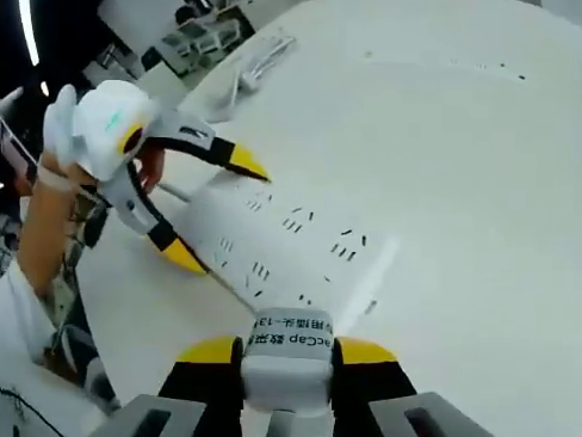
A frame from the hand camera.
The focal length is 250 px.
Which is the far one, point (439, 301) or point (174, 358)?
That's point (174, 358).
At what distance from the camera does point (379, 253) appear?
About 14.9 cm from the camera.
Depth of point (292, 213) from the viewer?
18.7 cm from the camera.
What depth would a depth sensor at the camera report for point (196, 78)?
It's 314.4 cm away.
